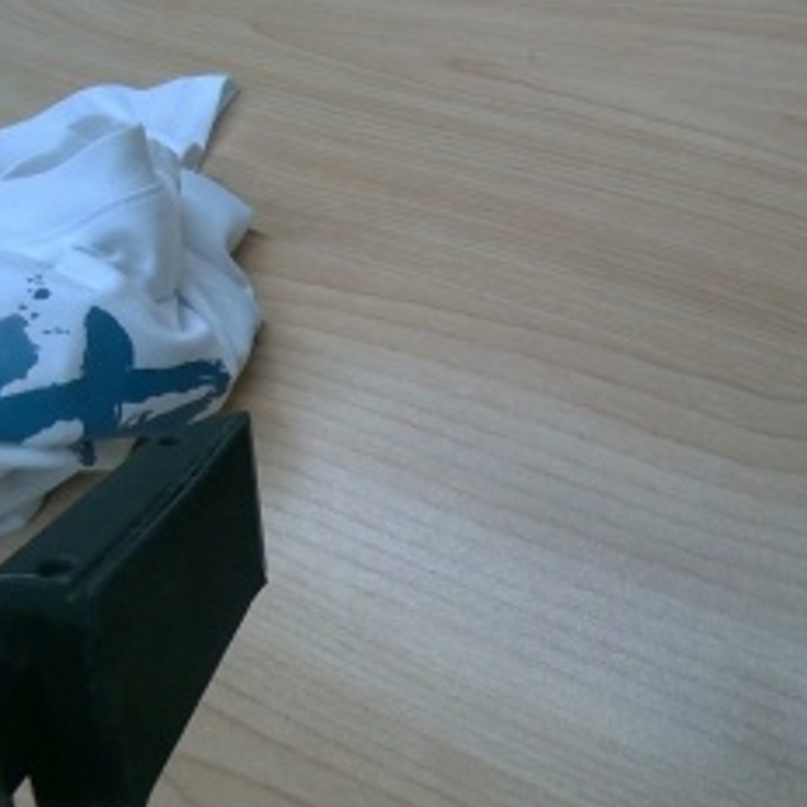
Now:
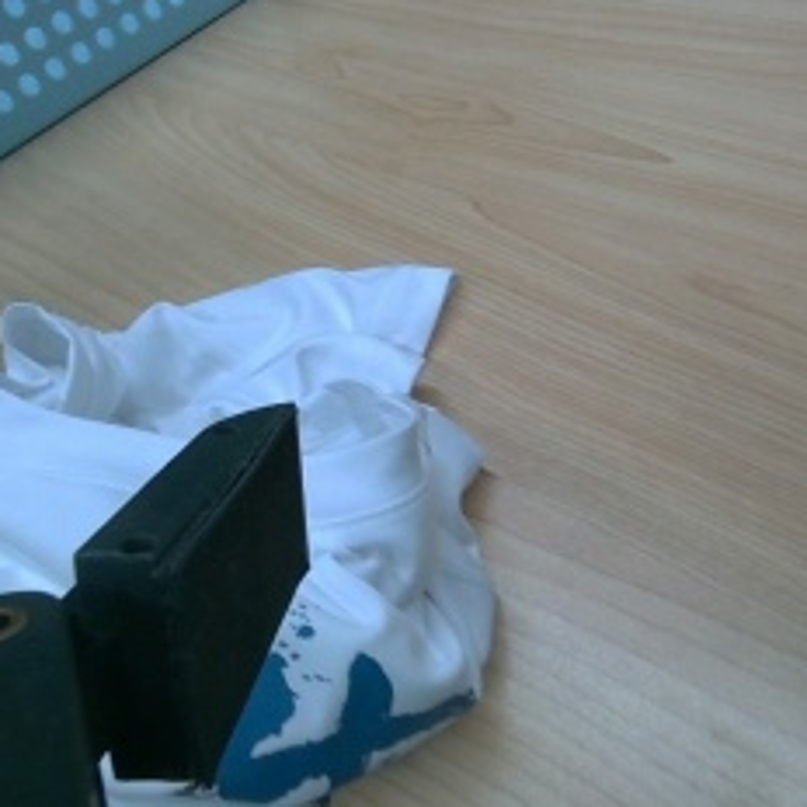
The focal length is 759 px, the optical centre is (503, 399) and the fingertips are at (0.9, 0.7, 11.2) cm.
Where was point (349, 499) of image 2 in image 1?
[82, 198]
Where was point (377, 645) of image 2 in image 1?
[109, 301]
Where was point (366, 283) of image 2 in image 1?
[144, 90]
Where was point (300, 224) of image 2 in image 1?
[85, 61]
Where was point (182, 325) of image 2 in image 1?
out of view
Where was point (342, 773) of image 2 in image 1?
[96, 422]
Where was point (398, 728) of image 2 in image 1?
[147, 386]
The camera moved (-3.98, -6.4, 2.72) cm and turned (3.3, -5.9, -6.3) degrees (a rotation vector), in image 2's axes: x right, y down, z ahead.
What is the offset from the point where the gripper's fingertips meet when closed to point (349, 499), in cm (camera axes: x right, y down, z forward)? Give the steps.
Same point in image 1: (82, 198)
Lens distortion: small
Corrected for the turn = (82, 198) rotated by (-3.3, 5.9, 6.3) degrees = (204, 215)
Disparity in y = 215 − 499 = -284 px
Pixels from centre = 215 − 399 = -184 px
Depth = (focal length × move down − pixels from centre × move ahead) ÷ disparity = (759 × (-6.4) − (-184) × 2.72) ÷ (-284) = (-4857.6 − (-500.48)) ÷ (-284) = -4357.12 ÷ (-284) = 15.3 cm
Right of the camera = (x − centre x) × depth ÷ focal length = (349 − 503) × 15.3 ÷ 759 = -3.1 cm
Down from the camera = (y − centre y) × depth ÷ focal length = (499 − 399) × 15.3 ÷ 759 = 2.0 cm
From the fingertips = (right, down, depth) − fingertips = (-3.1, 2.0, 15.3) − (0.9, 0.7, 11.2) = (-4.0, 1.3, 4.1) cm
Would the fingertips close on that exact spot? no
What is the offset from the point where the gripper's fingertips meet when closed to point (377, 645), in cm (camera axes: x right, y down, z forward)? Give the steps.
Same point in image 1: (109, 301)
Lens distortion: small
Corrected for the turn = (109, 301) rotated by (-3.3, 5.9, 6.3) degrees = (216, 312)
Disparity in y = 312 − 645 = -333 px
Pixels from centre = 312 − 399 = -87 px
Depth = (focal length × move down − pixels from centre × move ahead) ÷ disparity = (759 × (-6.4) − (-87) × 2.72) ÷ (-333) = (-4857.6 − (-236.64)) ÷ (-333) = -4620.96 ÷ (-333) = 13.9 cm
Right of the camera = (x − centre x) × depth ÷ focal length = (377 − 503) × 13.9 ÷ 759 = -2.3 cm
Down from the camera = (y − centre y) × depth ÷ focal length = (645 − 399) × 13.9 ÷ 759 = 4.5 cm
From the fingertips = (right, down, depth) − fingertips = (-2.3, 4.5, 13.9) − (0.9, 0.7, 11.2) = (-3.2, 3.8, 2.7) cm
Would the fingertips close on that exact spot? no
